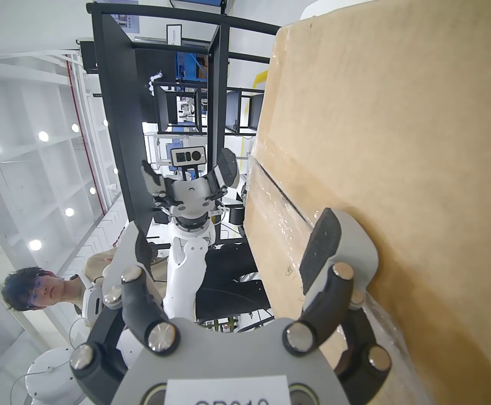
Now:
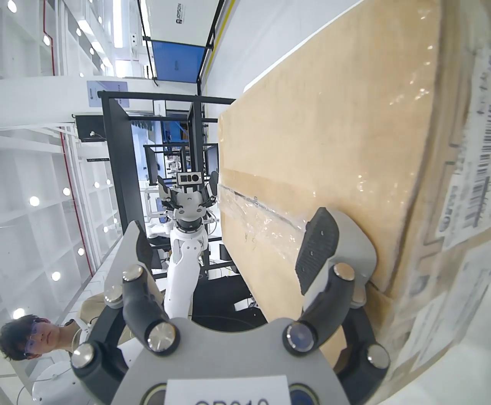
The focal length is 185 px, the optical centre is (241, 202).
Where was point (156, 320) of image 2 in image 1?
on the gripper
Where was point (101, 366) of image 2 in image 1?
on the gripper
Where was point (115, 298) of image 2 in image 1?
on the gripper
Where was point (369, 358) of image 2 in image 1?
on the gripper
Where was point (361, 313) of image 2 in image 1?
on the gripper
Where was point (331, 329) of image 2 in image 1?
on the gripper
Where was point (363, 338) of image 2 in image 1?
on the gripper
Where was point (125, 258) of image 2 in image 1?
on the gripper
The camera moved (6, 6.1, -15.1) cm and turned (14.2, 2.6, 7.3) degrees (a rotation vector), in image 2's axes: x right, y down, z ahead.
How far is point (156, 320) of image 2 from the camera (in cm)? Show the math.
Same point in image 1: it moves with the camera, so can't triangulate
Depth ≈ 6.0 cm
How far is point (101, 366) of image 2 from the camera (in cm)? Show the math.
Same point in image 1: it moves with the camera, so can't triangulate
Depth ≈ 5.2 cm
